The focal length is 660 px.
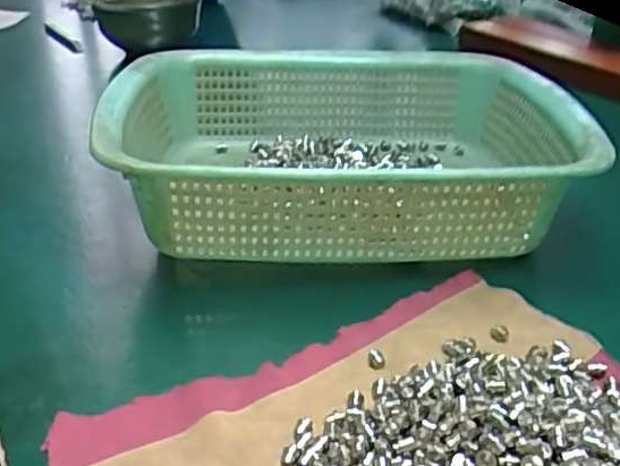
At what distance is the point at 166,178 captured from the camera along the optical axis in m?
0.35

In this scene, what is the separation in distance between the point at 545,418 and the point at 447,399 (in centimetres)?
4.2

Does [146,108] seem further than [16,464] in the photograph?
Yes

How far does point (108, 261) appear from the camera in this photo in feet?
1.38

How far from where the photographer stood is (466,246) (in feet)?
1.26

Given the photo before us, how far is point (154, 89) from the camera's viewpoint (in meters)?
0.48

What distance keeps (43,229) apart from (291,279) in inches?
7.22

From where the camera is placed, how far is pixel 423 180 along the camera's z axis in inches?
13.65

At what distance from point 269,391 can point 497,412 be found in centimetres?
10.7

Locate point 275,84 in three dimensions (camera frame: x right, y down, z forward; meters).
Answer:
(-0.026, -0.115, 0.517)

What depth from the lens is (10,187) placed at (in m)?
0.51

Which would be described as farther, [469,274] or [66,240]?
[66,240]

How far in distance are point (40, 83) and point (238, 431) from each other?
1.927 ft

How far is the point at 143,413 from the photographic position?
0.31 meters

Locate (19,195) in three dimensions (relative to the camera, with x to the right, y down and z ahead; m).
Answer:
(-0.220, -0.028, 0.503)

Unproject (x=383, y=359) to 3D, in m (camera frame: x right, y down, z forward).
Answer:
(0.037, 0.063, 0.330)

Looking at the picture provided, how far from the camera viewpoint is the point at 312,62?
1.679ft

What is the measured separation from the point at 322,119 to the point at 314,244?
182 millimetres

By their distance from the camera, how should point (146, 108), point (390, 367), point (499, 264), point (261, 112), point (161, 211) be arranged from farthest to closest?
point (261, 112) > point (146, 108) > point (499, 264) > point (161, 211) > point (390, 367)

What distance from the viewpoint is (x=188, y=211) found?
36.4cm

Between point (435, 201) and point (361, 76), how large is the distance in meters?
0.18

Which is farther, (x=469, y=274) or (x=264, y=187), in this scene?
(x=469, y=274)

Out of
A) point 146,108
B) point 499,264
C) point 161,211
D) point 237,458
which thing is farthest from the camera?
point 146,108
